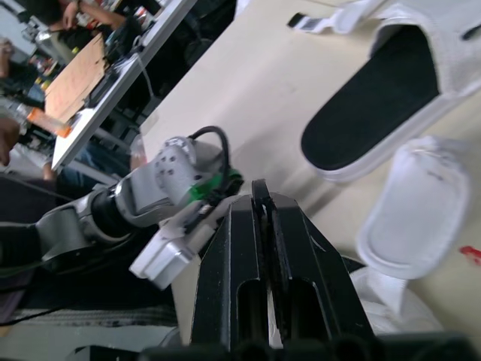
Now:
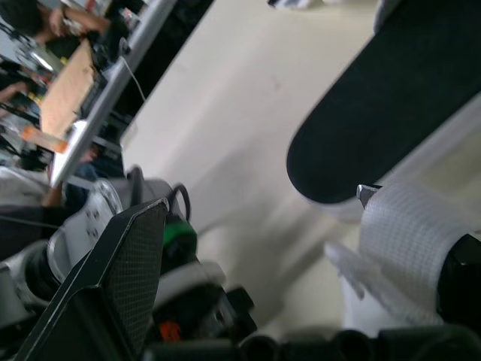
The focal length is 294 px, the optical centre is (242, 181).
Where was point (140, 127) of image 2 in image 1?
[161, 115]
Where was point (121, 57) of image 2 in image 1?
[136, 53]
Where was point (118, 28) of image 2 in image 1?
[132, 26]
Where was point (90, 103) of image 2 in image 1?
[99, 93]
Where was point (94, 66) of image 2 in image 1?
[106, 59]
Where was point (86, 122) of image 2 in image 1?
[94, 111]
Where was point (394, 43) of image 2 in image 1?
[381, 68]
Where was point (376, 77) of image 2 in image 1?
[367, 89]
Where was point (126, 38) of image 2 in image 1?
[142, 36]
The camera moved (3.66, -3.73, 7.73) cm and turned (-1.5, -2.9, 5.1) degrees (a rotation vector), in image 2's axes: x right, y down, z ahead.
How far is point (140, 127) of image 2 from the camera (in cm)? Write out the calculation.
Same point in image 1: (161, 115)
Lens distortion: small
Without the rotation = (161, 115) rotated by (1.5, 2.9, -5.1) degrees = (171, 115)
Shift in x = 171 - 140 = 31 px
Pixels from centre = 171 - 242 = -71 px
Depth = (focal length · move right - pixels from centre · move ahead) / shift = (294 · 3.66 - (-71) · 7.73) / 31 = (1076.04 - (-548.83)) / 31 = 1624.87 / 31 = 52.4 cm
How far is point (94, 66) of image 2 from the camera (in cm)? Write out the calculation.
Same point in image 1: (106, 59)
Lens distortion: small
Without the rotation = (106, 59) rotated by (1.5, 2.9, -5.1) degrees = (112, 65)
Shift in x = 112 - 94 = 18 px
Pixels from centre = 112 - 242 = -130 px
Depth = (focal length · move right - pixels from centre · move ahead) / shift = (294 · 3.66 - (-130) · 7.73) / 18 = (1076.04 - (-1004.9)) / 18 = 2080.94 / 18 = 115.6 cm
